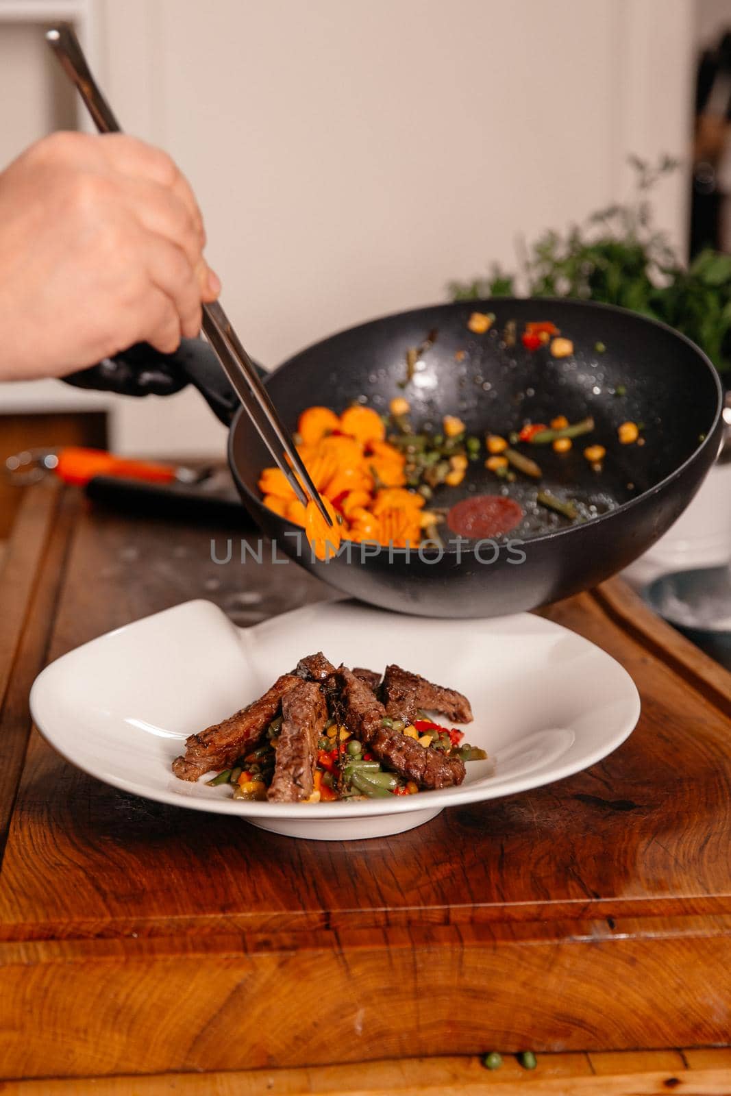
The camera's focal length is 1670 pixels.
* **the black wok/the metal tongs closer to camera:** metal tongs
* **the metal tongs longest dimension (inches):** 11
